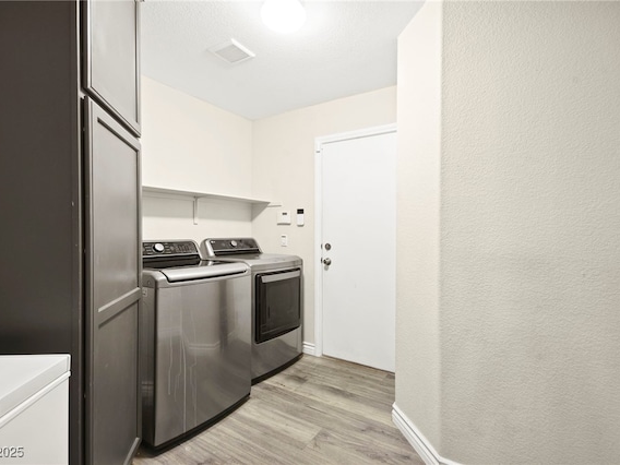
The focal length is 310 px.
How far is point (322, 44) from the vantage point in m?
1.95

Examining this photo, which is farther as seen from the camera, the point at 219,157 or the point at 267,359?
the point at 219,157

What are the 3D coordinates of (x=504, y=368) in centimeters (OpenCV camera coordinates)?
(86, 60, 134)

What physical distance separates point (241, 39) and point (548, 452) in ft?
8.62

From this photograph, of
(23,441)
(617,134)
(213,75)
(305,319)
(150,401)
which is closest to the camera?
(23,441)

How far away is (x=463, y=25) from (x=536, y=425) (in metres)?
1.79

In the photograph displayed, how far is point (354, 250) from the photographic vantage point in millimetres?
2680

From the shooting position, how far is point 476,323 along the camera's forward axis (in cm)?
138

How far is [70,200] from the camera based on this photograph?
36.4 inches

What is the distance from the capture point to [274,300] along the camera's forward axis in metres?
2.48

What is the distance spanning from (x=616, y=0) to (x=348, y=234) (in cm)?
197

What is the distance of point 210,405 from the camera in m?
1.81

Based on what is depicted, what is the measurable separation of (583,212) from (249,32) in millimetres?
1941

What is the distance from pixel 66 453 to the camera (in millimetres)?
870

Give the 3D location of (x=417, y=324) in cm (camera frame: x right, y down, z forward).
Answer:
(58, 49, 163)

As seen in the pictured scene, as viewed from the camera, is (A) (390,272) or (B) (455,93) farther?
(A) (390,272)

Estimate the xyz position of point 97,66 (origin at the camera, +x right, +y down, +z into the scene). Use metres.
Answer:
(-0.71, -0.55, 1.02)

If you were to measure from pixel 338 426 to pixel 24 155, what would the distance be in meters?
1.95

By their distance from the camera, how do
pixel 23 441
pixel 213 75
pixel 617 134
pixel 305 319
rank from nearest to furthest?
pixel 23 441, pixel 617 134, pixel 213 75, pixel 305 319

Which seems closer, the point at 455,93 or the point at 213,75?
the point at 455,93

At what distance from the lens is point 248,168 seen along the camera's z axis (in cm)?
330

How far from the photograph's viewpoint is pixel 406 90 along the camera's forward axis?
1762mm

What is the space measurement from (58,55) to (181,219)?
1.82 metres
